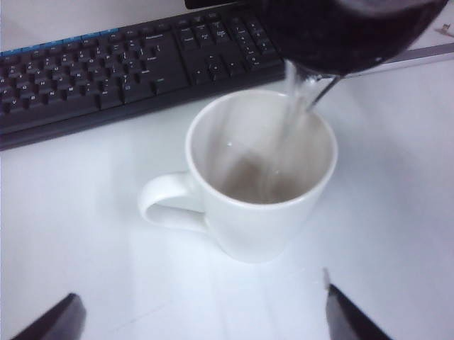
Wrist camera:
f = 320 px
(1) How should the jaws travel relative to themselves to get to the black keyboard at [121, 67]? Reply in plain English.
Solution: The fingertips need to go 117 millimeters to the left, 6 millimeters up and 303 millimeters forward.
(2) How far to go forward till I'm level with the mug at [262, 178]? Reply in plain English.
Solution: Something like 170 millimeters.
(3) Is the gripper to the left of the mug at [262, 178] in the image?
Solution: yes
